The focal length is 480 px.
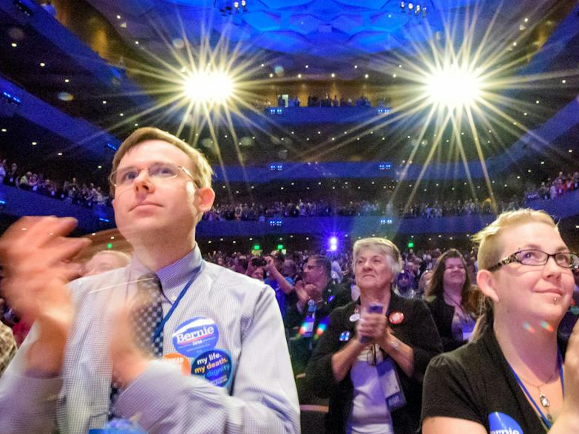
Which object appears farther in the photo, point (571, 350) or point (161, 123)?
point (161, 123)

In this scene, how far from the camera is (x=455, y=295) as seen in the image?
423cm

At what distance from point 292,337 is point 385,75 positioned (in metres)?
25.0

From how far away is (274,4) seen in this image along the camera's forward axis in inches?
826

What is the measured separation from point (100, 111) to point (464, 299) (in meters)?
21.5

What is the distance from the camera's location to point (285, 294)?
6.70m

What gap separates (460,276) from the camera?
4249 mm

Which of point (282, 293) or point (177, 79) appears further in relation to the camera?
point (177, 79)

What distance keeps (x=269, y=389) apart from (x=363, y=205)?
26.5m

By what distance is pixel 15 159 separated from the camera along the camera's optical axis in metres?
18.9

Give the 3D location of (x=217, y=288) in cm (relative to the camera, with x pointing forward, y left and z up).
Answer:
(142, 20, -21)

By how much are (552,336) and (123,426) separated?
1.21 meters

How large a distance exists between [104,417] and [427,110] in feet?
85.3

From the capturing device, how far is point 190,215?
4.81 ft

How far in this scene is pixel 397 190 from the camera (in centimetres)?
2811

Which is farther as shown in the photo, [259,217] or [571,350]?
[259,217]

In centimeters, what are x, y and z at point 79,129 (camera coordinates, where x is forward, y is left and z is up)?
(1902, 781, 334)

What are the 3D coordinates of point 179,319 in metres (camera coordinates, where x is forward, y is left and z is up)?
(1.36, 0.30, -0.28)

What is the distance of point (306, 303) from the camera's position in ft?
16.9

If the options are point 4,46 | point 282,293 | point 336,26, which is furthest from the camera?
point 336,26

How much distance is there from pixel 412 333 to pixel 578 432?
5.60 ft

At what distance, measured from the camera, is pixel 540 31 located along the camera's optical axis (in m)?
20.3

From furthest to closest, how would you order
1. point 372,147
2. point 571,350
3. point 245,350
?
point 372,147 > point 245,350 > point 571,350
